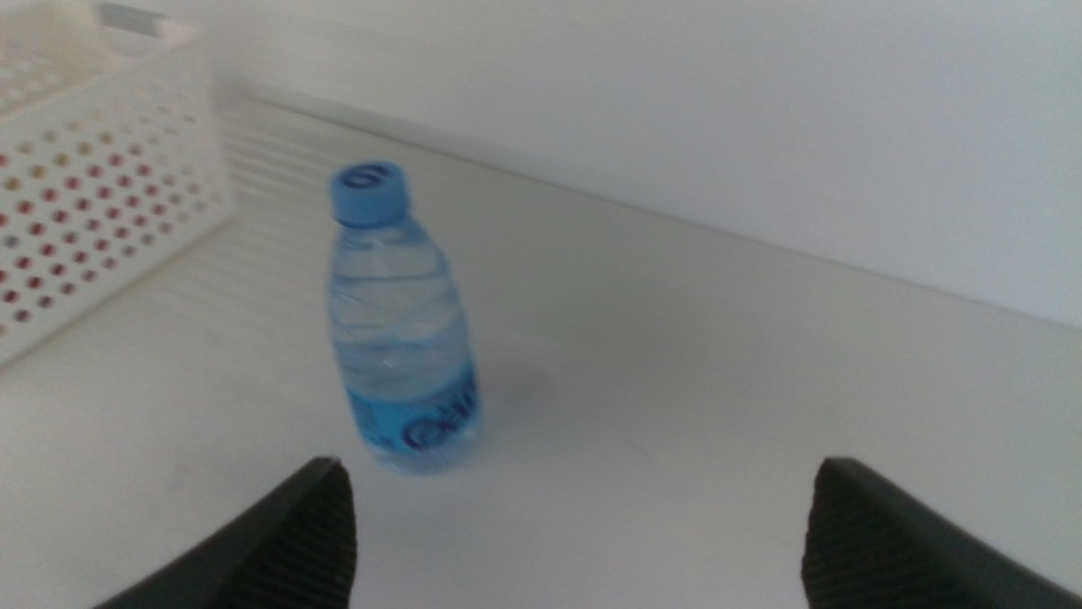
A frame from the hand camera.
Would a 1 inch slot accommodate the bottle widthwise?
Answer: no
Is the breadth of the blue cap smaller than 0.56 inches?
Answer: no
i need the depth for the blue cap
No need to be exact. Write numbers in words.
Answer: twelve inches
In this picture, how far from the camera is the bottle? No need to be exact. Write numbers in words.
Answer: thirteen inches
